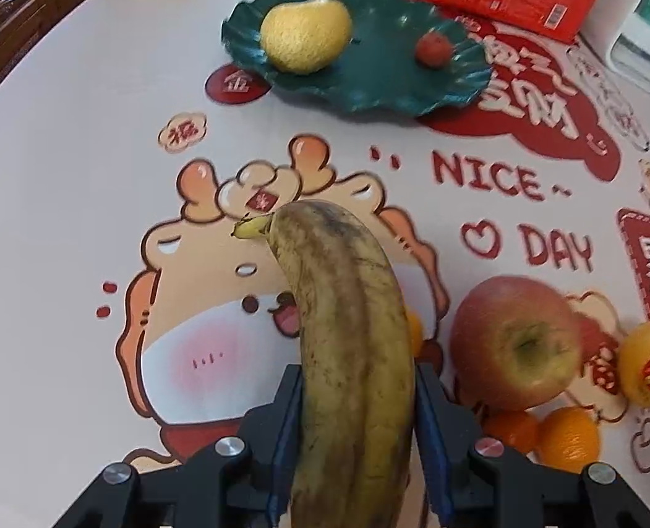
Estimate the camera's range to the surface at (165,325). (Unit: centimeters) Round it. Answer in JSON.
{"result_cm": 18}
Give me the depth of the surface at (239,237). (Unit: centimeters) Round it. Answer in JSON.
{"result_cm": 21}
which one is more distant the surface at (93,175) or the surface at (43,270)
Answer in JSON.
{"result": "surface at (93,175)"}
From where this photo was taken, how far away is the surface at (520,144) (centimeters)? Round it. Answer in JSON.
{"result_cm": 28}
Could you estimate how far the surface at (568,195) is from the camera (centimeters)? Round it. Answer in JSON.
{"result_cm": 26}
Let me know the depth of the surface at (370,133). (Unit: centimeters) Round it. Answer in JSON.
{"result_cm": 26}
